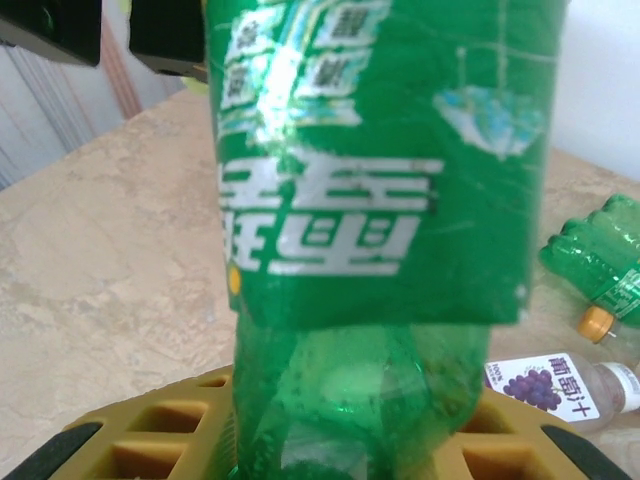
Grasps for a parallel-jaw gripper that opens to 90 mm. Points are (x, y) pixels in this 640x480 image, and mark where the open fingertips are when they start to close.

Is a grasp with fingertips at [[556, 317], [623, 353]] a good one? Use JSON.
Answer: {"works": true}

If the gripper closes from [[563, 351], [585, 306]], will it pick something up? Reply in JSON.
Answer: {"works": true}

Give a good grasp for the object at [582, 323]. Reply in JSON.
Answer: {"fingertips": [[564, 312], [610, 356]]}

